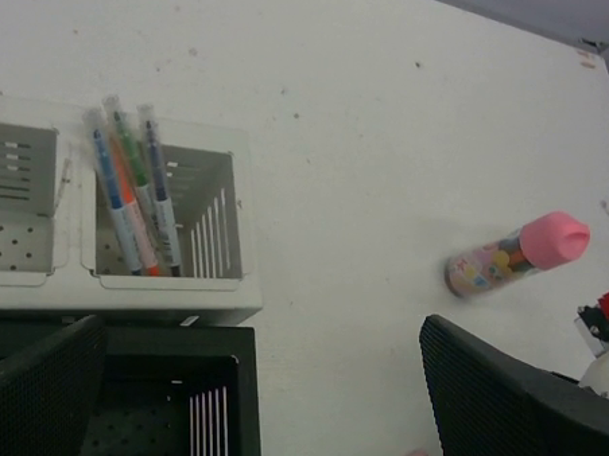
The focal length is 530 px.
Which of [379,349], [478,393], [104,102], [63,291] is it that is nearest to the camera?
[478,393]

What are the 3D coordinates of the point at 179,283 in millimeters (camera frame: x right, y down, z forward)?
(-61, 27, 255)

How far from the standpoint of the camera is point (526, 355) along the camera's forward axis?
52.4 cm

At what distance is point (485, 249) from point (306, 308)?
6.75 inches

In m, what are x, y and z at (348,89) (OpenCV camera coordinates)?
(0.044, -0.140, 0.547)

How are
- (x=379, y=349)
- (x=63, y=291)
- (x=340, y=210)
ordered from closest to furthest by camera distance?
(x=63, y=291) < (x=379, y=349) < (x=340, y=210)

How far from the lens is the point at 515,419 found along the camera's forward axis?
0.306 ft

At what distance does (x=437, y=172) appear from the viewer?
1.844ft

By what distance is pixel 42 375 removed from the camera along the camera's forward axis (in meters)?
0.11

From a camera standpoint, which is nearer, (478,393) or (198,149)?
(478,393)

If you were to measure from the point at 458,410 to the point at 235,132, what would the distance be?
0.733 feet

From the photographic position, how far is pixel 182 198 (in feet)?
1.12

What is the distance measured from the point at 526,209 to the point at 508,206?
0.03 meters

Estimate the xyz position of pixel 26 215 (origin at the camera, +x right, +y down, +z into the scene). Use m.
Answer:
(-0.182, -0.008, 0.337)

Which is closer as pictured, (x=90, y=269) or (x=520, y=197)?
(x=90, y=269)

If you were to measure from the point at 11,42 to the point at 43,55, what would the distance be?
2.4cm

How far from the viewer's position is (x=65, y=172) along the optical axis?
0.819 ft

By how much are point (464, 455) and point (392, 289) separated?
368 millimetres

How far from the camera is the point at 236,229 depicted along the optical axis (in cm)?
28.3

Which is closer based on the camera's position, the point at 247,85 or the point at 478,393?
the point at 478,393

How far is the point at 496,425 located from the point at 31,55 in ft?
1.41

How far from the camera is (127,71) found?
1.440 feet

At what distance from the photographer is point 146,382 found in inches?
12.96
